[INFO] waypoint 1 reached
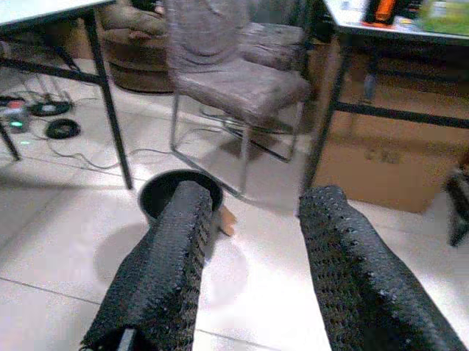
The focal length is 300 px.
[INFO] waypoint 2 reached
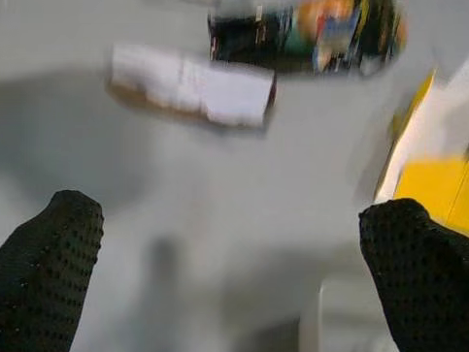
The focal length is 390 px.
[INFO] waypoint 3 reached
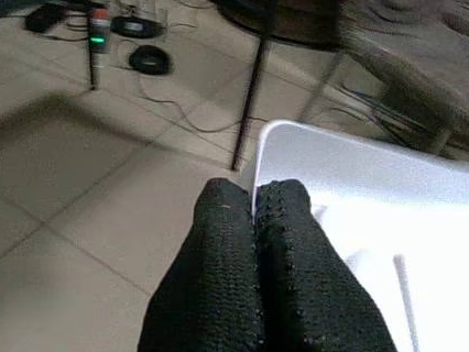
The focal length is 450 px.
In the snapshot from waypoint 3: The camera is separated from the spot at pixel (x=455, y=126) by 37 in.
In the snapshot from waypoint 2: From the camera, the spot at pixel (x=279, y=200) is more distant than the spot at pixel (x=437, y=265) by 4 in.
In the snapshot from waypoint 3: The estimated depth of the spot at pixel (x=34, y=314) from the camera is 34 in.
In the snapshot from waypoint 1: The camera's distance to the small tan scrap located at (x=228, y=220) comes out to 41 in.
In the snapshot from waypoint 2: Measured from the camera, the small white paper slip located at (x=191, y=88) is 8 in away.
